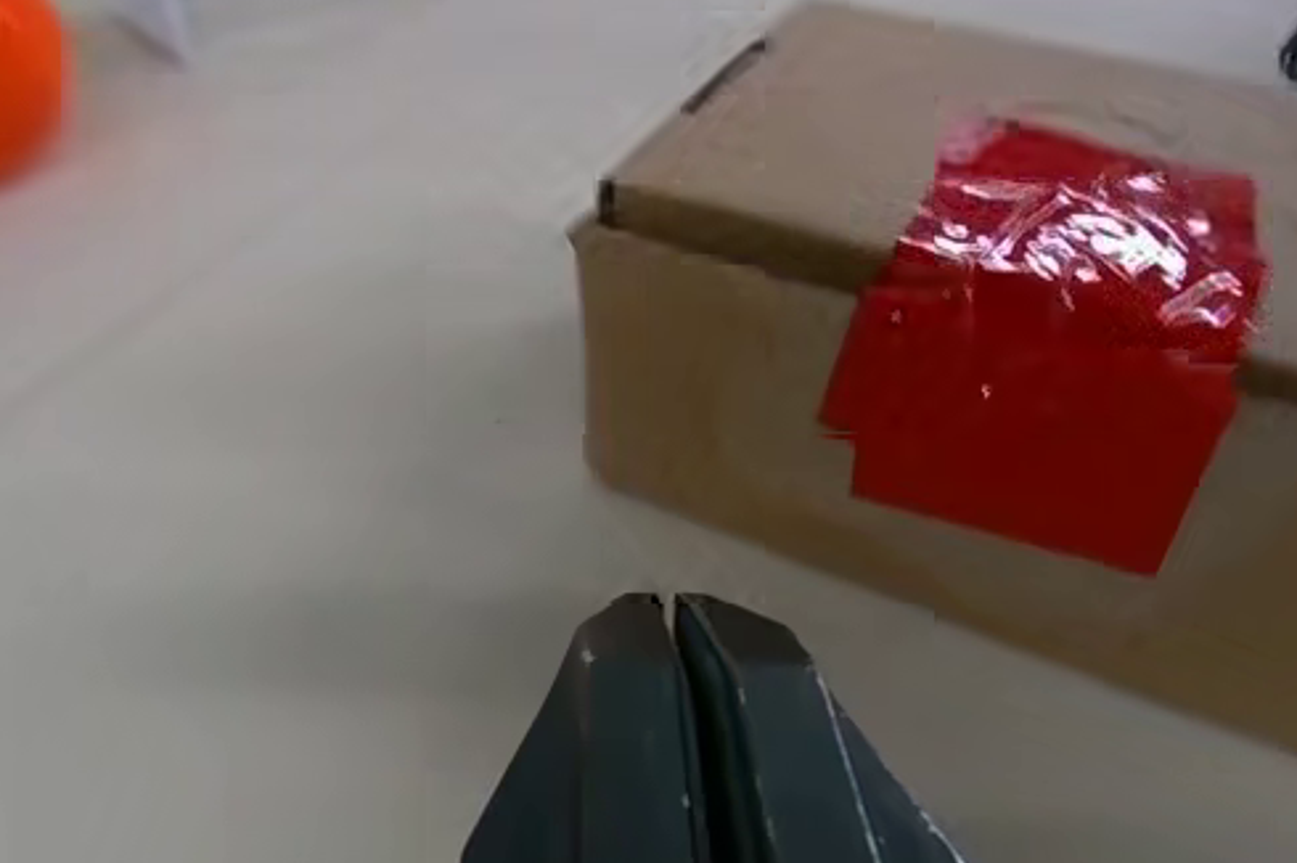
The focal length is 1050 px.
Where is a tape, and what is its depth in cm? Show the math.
Pixel: (1049, 334)
Edges: (868, 286), (1235, 388)
Span in pixels = sqrt((1235 - 868)**2 + (388 - 286)**2) = 381 px
Real span ~ 4.7 cm
Distance from the camera = focal length * real span / span in pixels = 1050 * 4.7 / 381 = 13.0 cm
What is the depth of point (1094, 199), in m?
0.148
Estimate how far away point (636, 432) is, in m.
0.191
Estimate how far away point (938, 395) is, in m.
0.143
